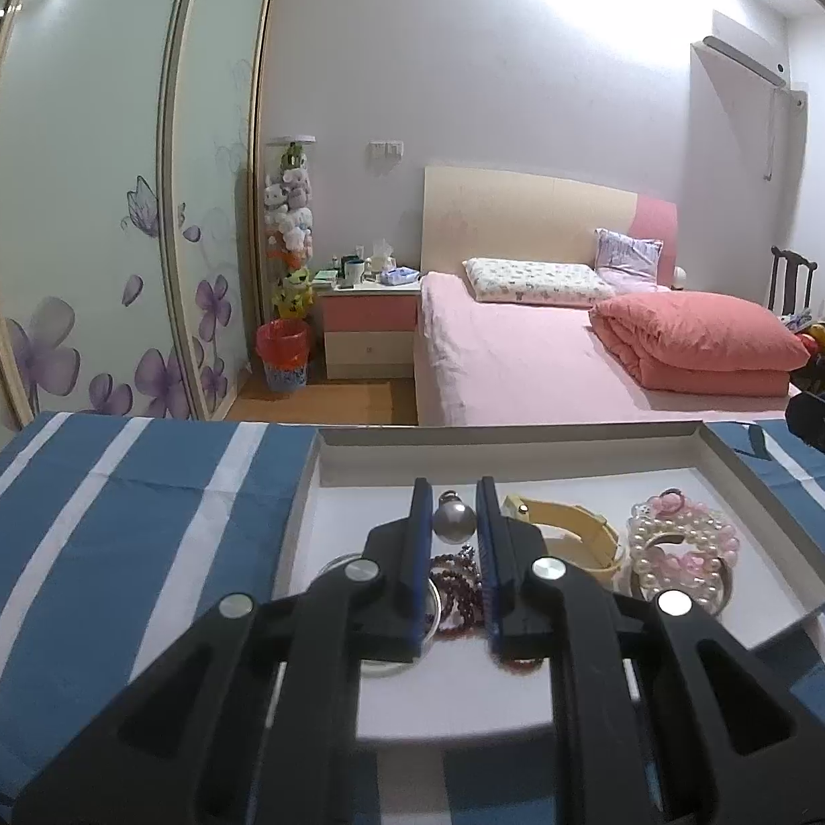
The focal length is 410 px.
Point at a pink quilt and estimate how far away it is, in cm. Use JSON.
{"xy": [487, 362], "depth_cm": 122.4}
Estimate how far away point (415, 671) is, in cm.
16.3
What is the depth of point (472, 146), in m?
1.844
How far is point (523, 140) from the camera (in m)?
1.853
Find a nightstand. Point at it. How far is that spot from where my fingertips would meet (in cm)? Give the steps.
Where the fingertips would meet: pixel (453, 497), depth ~ 13.1 cm
Nightstand: pixel (368, 323), depth ~ 186.6 cm
Ahead = object depth - fingertip depth = 186.6 - 13.1 = 173.5 cm
Right of the fingertips ~ -39.7 cm
Down from the fingertips ~ -34.5 cm
Distance = sqrt(ahead**2 + right**2 + down**2) = sqrt(173.5**2 + (-39.7)**2 + (-34.5)**2) = 181.3 cm
